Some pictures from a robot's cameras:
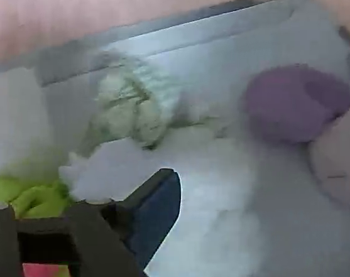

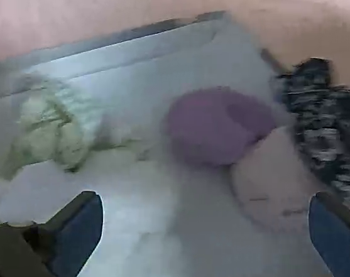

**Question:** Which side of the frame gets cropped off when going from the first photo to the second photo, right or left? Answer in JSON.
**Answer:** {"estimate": "left"}

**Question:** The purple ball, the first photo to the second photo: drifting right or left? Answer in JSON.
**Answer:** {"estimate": "left"}

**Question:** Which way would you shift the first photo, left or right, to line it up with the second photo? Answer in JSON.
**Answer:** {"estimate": "left"}

